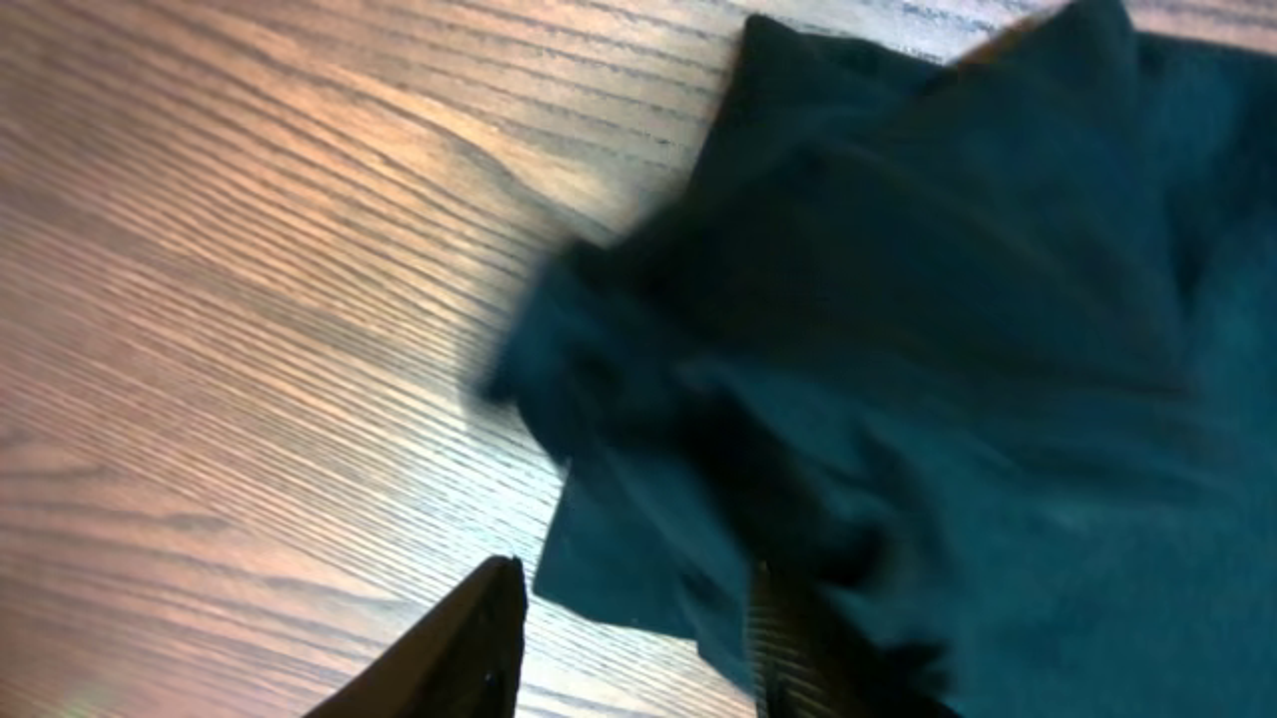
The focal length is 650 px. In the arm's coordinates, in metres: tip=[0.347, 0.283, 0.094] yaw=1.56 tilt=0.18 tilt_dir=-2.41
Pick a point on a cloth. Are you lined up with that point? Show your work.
Cloth: pixel (898, 379)
Where the gripper would land: (674, 382)
Gap right in the picture ≈ 0.060 m
Gap up in the picture ≈ 0.006 m
Picture right, in the arm's axes = (cos(yaw), sin(yaw)) = (cos(1.56), sin(1.56)) = (0.011, 1.000)
Picture up, in the arm's axes = (-sin(yaw), cos(yaw)) = (-1.000, 0.011)
Move = gap right × picture right + gap up × picture up = 0.060 × (0.011, 1.000) + 0.006 × (-1.000, 0.011) = (-0.005, 0.060) m
Target = tip + move = (0.347, 0.283) + (-0.005, 0.060) = (0.342, 0.343) m
Distance to move = √((-0.005)² + 0.060²) = 0.060 m
Lined up (within 0.02 m)? 0.060 ≥ 0.02, so no
